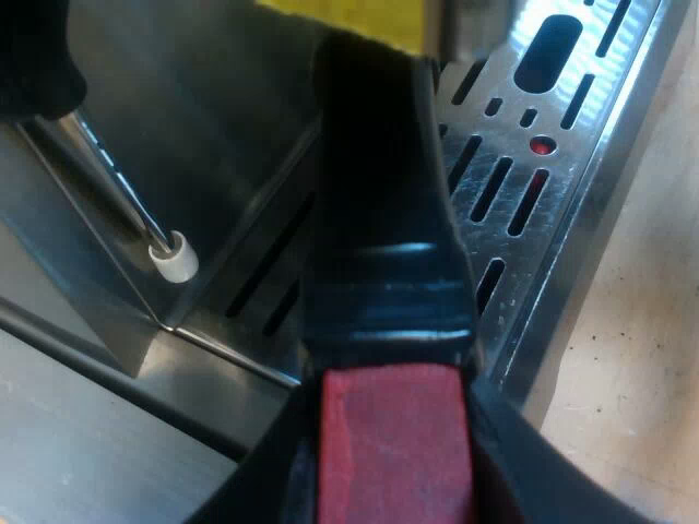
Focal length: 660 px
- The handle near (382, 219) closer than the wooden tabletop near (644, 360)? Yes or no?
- Yes.
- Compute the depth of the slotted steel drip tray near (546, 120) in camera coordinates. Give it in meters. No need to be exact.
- The slotted steel drip tray near (546, 120) sits about 0.29 m away.
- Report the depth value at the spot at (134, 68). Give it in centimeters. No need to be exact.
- The depth is 19 cm.
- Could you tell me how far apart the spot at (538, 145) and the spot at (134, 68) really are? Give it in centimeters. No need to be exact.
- 17 cm
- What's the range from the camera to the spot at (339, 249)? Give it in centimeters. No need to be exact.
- The camera is 10 cm from the spot at (339, 249).
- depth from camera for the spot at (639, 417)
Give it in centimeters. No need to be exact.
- It's roughly 28 cm from the lens.
